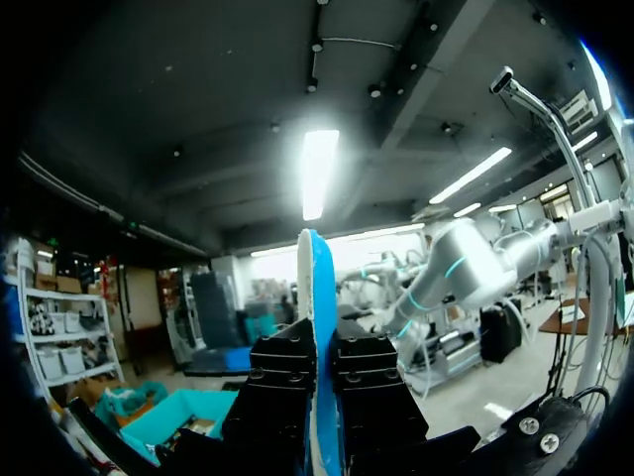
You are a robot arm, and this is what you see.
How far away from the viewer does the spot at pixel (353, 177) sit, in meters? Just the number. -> 3.260
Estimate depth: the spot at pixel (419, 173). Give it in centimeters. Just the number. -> 316.1
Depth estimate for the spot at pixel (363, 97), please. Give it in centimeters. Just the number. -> 175.1
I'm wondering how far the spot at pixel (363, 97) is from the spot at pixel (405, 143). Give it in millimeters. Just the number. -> 906
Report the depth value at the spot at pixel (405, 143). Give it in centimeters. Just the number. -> 234.0
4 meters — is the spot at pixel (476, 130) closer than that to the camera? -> Yes.
